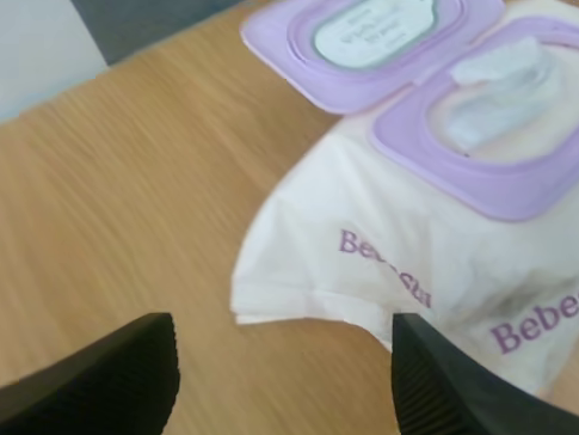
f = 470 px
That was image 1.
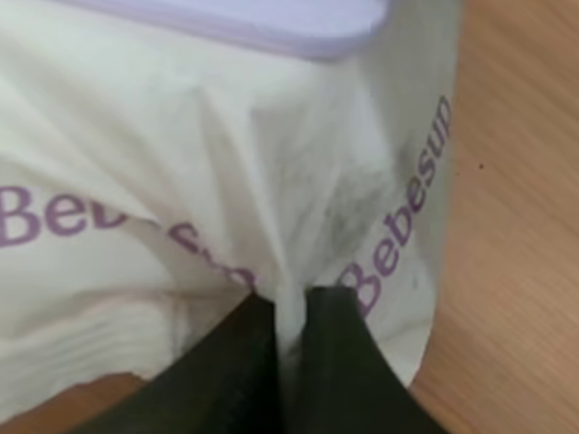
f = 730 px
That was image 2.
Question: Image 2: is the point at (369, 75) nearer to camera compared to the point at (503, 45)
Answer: yes

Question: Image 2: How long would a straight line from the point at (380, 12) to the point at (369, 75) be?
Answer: 13 millimeters

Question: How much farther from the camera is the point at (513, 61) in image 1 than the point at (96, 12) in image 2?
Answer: 31 millimeters

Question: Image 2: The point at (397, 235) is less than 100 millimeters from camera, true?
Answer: no

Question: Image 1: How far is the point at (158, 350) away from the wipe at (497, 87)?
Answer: 135 millimeters

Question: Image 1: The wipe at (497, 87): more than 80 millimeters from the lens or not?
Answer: yes

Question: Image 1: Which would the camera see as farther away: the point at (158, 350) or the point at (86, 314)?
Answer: the point at (86, 314)

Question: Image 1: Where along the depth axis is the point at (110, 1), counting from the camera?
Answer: 285 millimeters

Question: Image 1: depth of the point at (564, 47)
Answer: 161 millimeters

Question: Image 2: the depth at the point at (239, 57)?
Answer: 131 millimeters

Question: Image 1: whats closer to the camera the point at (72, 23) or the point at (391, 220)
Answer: the point at (391, 220)

